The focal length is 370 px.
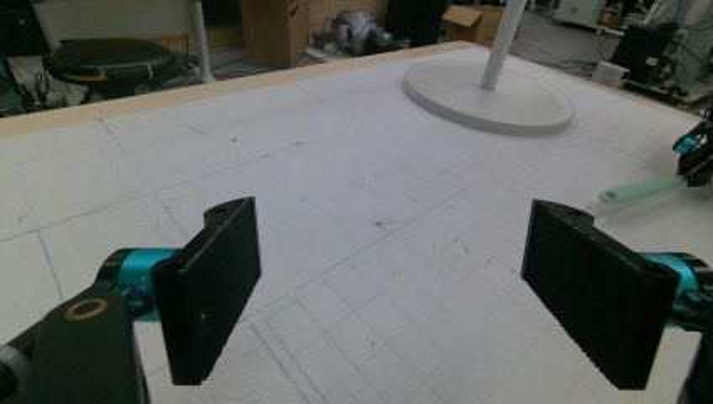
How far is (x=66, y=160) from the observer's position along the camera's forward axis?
269 mm

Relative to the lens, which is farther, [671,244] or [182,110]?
[182,110]

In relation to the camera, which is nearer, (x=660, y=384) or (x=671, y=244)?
(x=660, y=384)

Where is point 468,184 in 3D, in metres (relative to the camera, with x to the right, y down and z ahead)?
(0.092, -0.015, 0.300)

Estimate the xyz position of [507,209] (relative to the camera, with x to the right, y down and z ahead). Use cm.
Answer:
(11.5, 0.6, 27.9)

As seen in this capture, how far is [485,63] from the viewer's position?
0.60m

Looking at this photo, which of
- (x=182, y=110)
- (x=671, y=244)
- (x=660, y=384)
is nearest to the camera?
(x=660, y=384)

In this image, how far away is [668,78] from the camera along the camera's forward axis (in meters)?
2.71

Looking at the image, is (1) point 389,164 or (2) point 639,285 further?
(1) point 389,164

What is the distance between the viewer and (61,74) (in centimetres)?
92.3

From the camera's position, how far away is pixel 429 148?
342 mm

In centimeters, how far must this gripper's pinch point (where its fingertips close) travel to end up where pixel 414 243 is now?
12.9

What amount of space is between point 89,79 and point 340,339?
1078mm

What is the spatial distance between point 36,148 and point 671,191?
0.53 meters

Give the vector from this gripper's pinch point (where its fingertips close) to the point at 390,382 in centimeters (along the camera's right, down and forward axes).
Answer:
(0.6, 7.4, 5.0)

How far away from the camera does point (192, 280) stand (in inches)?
2.69

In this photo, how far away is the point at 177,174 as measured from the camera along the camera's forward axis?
27.0cm

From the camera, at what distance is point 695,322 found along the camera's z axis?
0.07 m

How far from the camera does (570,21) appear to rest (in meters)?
4.11

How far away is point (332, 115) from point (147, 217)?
0.21 m

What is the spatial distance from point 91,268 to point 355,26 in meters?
2.66

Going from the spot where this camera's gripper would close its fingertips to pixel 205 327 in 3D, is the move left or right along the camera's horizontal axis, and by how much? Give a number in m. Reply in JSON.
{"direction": "left", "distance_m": 0.040}

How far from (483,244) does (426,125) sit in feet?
0.58

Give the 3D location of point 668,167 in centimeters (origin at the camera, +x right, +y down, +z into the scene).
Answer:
(31.5, -3.5, 36.6)

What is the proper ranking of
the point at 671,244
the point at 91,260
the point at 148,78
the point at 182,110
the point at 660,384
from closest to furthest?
the point at 660,384
the point at 91,260
the point at 671,244
the point at 182,110
the point at 148,78

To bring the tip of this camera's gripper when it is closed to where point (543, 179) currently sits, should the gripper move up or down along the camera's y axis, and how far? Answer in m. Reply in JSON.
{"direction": "up", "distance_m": 0.028}

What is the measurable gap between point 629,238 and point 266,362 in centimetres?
26.6
